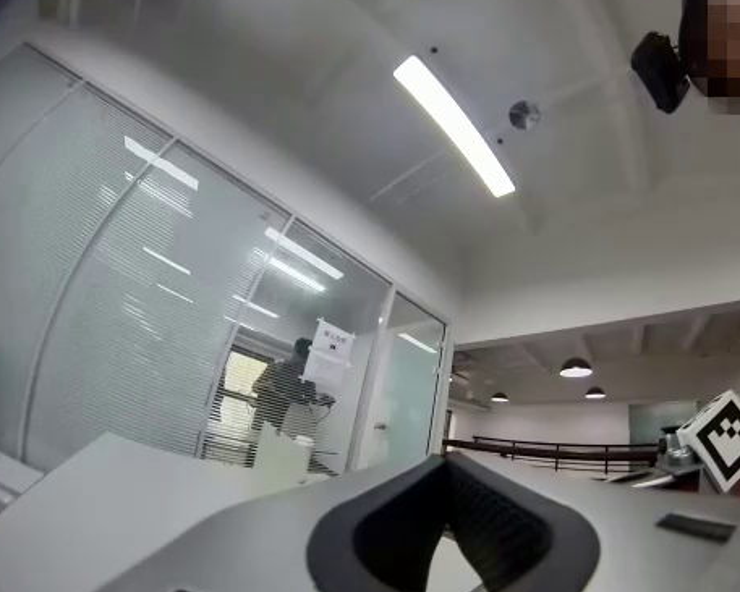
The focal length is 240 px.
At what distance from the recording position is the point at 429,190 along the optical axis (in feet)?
8.449

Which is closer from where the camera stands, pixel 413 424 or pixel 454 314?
pixel 413 424

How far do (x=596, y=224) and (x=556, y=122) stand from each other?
1.146 metres

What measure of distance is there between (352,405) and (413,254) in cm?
165.2

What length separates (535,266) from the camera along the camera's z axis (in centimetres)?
231.4

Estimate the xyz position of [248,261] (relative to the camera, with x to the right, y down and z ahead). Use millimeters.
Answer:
(-792, -236, 1597)

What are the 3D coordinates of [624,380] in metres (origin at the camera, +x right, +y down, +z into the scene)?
(6.238, 1.958, 3.729)

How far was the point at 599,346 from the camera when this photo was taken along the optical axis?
13.260ft

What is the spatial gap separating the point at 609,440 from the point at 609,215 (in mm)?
5584

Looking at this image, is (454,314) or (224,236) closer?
(224,236)

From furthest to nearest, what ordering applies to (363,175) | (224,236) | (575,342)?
(575,342) > (363,175) > (224,236)

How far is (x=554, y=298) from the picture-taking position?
1.970 meters

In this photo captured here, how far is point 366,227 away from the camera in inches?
89.68

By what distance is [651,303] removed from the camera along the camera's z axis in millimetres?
1163

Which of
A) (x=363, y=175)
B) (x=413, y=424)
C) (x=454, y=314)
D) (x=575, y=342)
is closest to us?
(x=413, y=424)

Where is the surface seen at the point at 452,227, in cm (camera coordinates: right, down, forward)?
(100.0, -89.1, 292.7)

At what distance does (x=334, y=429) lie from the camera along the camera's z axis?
1.625 meters

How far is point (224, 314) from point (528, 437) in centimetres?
715.1

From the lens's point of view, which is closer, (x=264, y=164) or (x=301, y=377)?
(x=301, y=377)

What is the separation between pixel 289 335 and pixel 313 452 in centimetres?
81.1

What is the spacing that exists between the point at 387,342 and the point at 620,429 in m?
6.342

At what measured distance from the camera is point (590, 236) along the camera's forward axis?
188.2cm

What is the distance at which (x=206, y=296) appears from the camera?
1.392 metres
